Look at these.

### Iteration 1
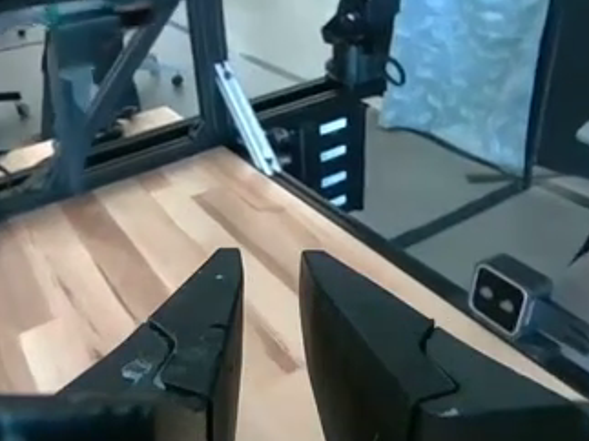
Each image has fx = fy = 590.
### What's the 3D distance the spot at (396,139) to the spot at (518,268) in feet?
7.6 feet.

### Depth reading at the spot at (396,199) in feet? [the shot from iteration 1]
7.5 feet.


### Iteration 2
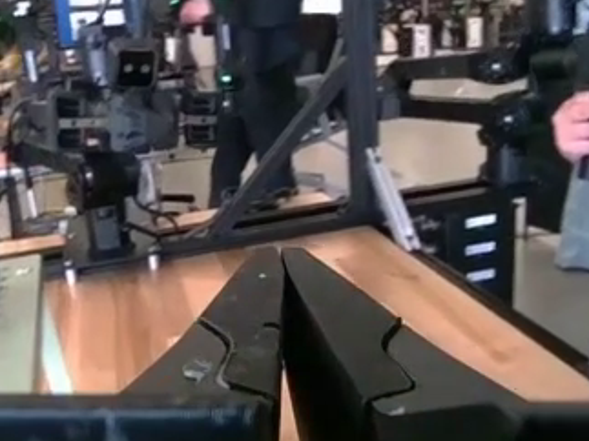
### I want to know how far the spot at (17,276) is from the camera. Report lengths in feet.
1.2 feet.

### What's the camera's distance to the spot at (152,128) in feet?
1.9 feet.

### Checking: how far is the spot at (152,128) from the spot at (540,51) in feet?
1.8 feet.

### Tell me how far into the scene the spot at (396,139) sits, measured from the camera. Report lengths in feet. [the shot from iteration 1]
8.9 feet.

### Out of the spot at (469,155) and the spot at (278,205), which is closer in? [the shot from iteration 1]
The spot at (278,205).

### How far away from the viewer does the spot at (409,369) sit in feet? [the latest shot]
0.2 feet.

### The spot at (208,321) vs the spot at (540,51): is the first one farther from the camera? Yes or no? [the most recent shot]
No.

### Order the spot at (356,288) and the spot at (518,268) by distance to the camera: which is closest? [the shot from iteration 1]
The spot at (356,288).

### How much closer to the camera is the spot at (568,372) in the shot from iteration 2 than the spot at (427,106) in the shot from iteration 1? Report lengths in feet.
7.1 feet.

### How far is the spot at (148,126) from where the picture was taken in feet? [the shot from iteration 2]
1.9 feet.

